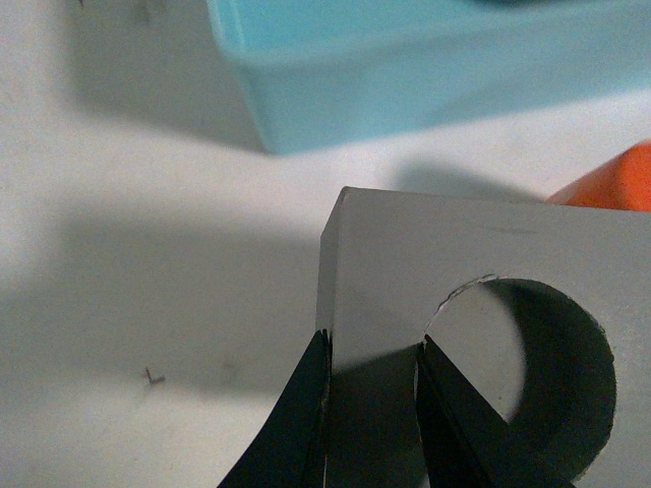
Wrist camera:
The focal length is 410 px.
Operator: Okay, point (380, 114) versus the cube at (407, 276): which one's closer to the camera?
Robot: cube at (407, 276)
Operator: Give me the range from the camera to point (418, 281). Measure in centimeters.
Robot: 9.3
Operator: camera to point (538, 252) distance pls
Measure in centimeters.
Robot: 9.6
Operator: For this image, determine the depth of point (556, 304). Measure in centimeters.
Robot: 10.2
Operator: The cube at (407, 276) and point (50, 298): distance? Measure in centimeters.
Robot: 21.8
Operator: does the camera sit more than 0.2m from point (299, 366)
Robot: nope
